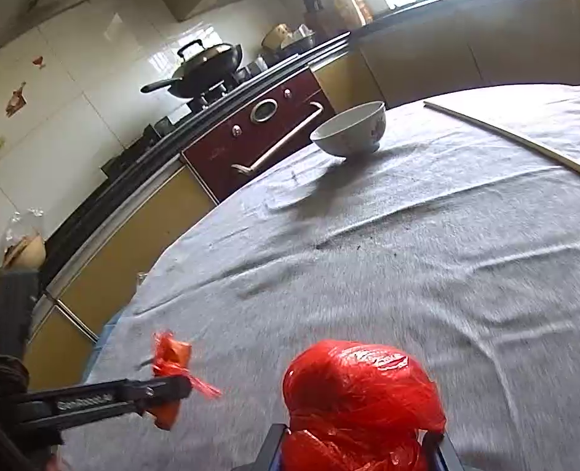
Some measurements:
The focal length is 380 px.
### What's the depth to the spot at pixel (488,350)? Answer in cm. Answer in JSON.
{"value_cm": 18.1}

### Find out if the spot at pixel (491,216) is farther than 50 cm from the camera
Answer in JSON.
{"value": false}

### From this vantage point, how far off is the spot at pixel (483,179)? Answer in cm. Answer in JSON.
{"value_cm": 32.4}

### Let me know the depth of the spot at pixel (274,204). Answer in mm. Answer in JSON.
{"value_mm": 571}

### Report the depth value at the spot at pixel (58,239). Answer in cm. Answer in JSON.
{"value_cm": 107.1}

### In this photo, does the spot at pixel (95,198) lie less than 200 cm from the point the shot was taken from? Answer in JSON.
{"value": true}

